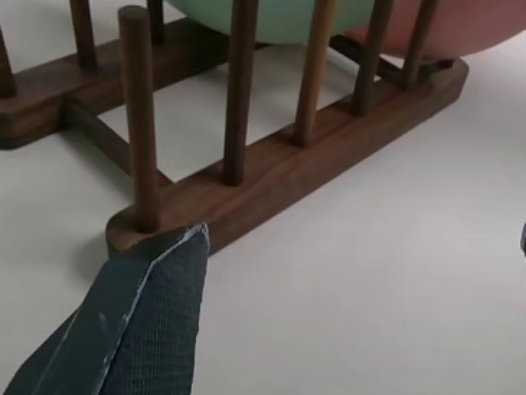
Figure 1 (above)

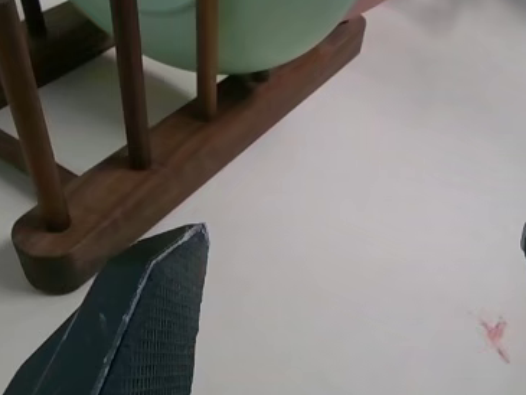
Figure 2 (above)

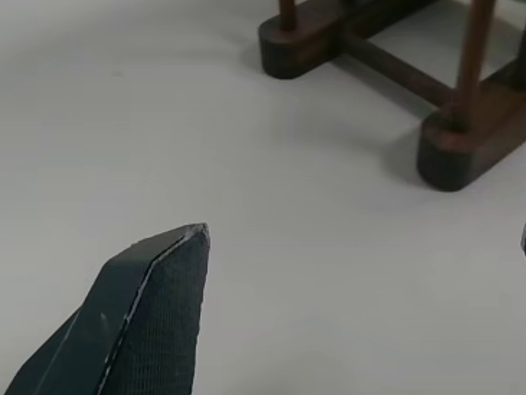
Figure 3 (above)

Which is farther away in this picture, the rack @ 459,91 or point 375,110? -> Point 375,110.
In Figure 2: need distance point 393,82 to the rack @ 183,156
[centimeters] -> Roughly 12.8 cm.
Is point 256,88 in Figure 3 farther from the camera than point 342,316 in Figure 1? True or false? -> True.
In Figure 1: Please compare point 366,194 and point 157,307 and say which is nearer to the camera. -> Point 157,307.
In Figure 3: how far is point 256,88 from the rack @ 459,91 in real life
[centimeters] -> Roughly 9.3 cm.
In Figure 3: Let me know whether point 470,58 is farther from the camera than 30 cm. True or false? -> False.
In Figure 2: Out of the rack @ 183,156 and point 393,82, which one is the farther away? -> Point 393,82.
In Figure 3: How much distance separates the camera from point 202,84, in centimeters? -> Roughly 25.2 cm.
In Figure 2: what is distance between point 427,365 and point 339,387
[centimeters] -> Roughly 2.9 cm.
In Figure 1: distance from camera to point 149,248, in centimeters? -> Roughly 8.6 cm.
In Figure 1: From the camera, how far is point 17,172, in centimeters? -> Roughly 22.1 cm.
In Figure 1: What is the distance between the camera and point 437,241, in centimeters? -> Roughly 21.8 cm.
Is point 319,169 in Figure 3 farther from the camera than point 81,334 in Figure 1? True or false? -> True.
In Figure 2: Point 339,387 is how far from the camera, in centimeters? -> Roughly 16.3 cm.
